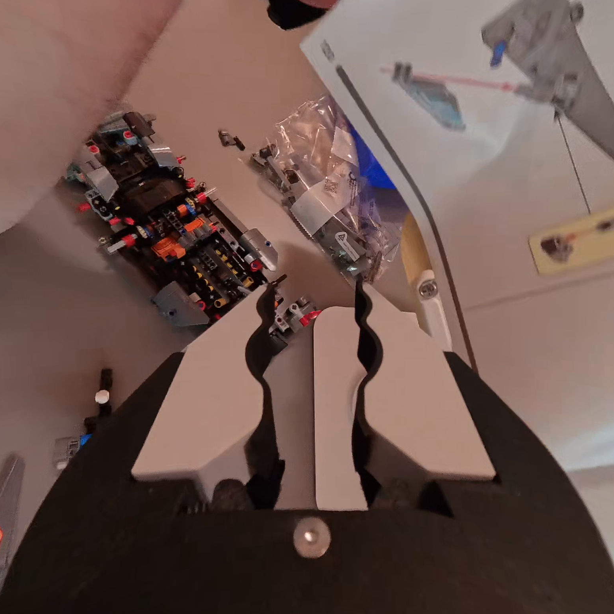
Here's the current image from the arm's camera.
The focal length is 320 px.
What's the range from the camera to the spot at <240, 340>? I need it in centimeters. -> 10 cm.
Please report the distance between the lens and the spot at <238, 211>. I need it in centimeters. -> 36 cm.
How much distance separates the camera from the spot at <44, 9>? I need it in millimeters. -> 131 mm.
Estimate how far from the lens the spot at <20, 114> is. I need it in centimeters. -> 15 cm.
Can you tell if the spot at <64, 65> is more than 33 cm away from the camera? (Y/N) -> N.
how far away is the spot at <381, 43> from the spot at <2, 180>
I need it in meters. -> 0.20 m.
